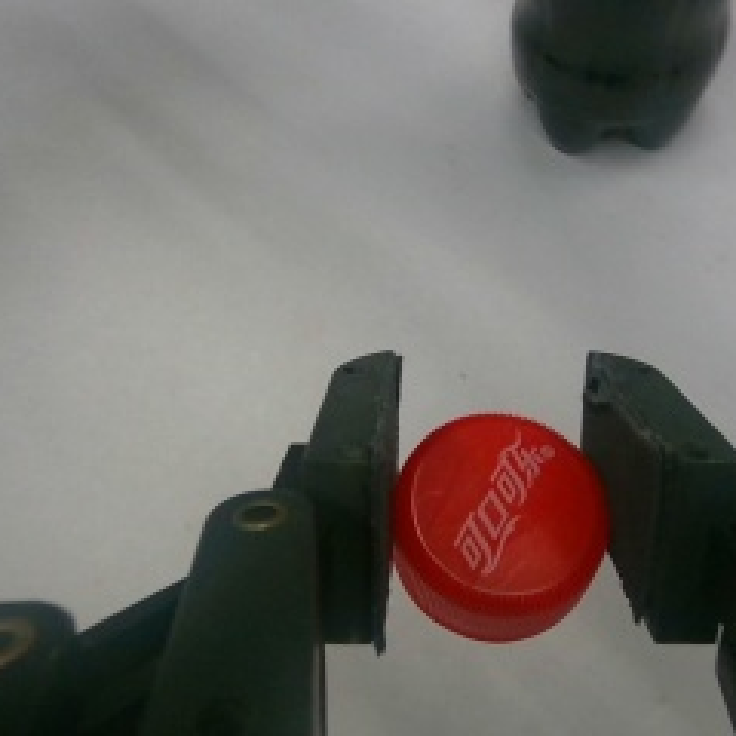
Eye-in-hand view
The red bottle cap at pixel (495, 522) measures 2.7 cm across.
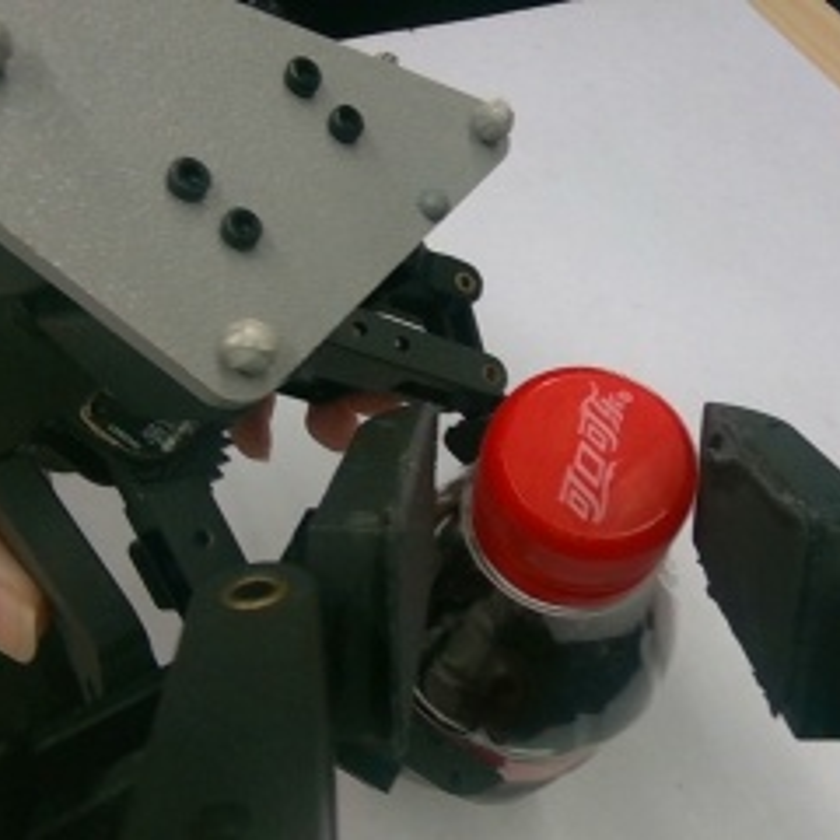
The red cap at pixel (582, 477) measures 3.1 cm across.
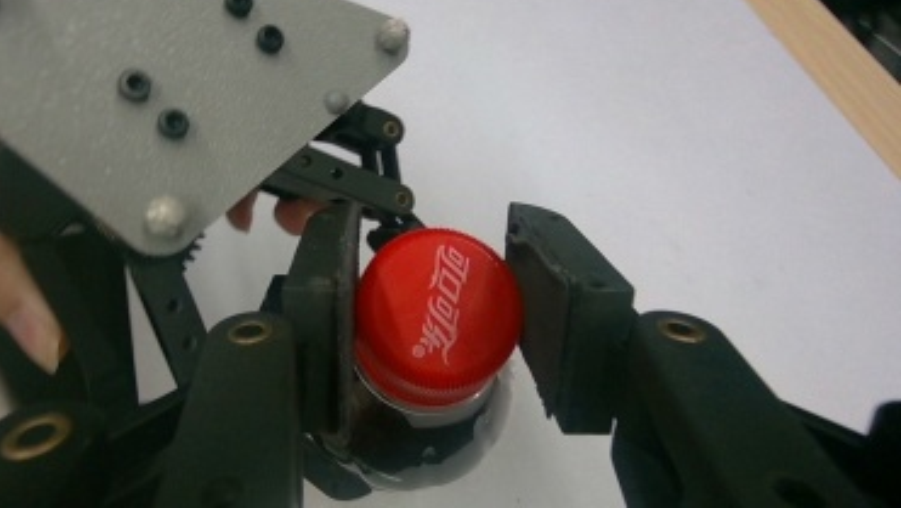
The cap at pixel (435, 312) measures 2.7 cm across.
